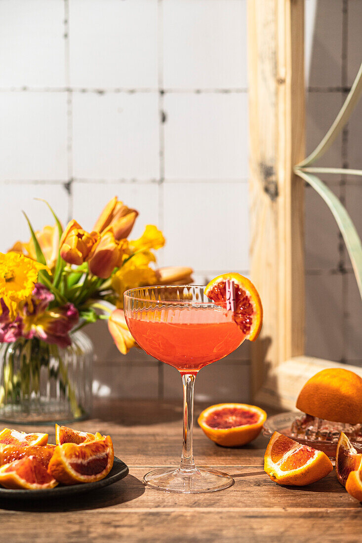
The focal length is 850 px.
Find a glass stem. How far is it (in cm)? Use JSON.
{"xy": [188, 424], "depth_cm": 68.9}
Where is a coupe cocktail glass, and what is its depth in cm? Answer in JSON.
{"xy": [187, 352], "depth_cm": 68.0}
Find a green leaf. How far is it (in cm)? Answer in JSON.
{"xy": [340, 221], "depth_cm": 89.1}
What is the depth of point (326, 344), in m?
0.95
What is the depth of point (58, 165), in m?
0.98
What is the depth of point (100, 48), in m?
0.97
